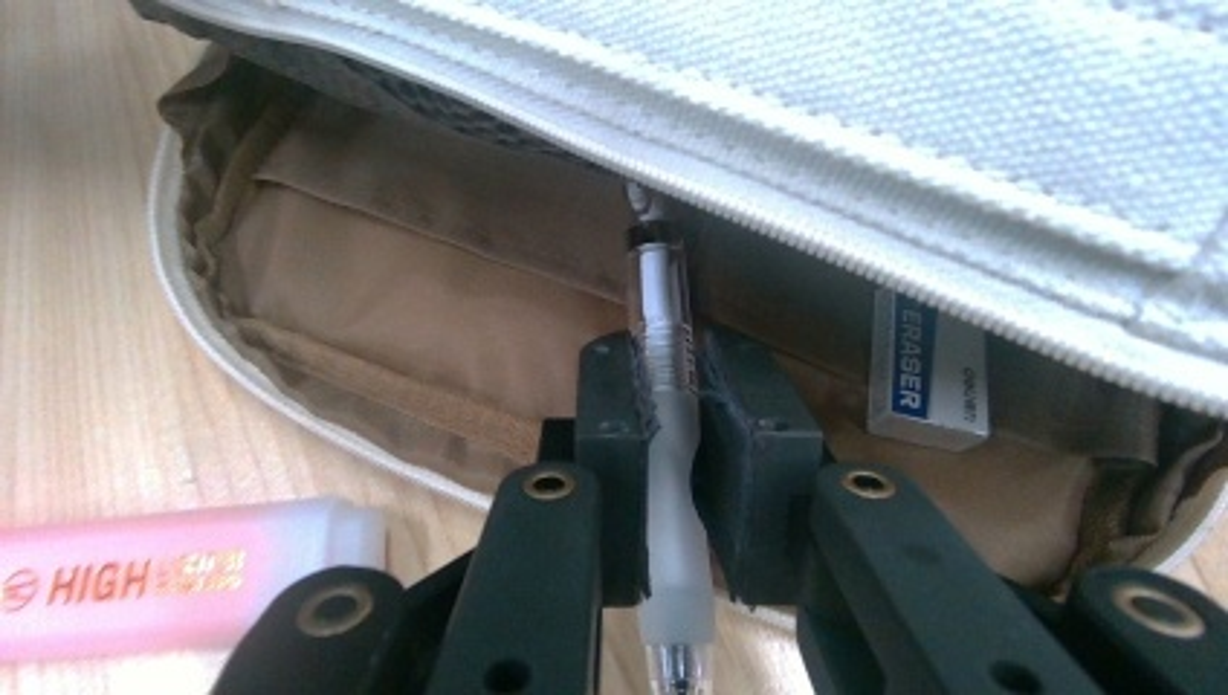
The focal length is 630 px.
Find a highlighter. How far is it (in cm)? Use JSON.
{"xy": [154, 583], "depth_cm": 11.3}
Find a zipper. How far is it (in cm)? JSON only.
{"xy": [354, 33], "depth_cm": 9.0}
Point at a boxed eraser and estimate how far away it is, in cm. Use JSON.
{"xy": [928, 357], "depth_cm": 11.6}
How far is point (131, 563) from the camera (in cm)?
11.5
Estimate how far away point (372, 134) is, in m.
0.159
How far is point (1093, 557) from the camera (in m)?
0.108
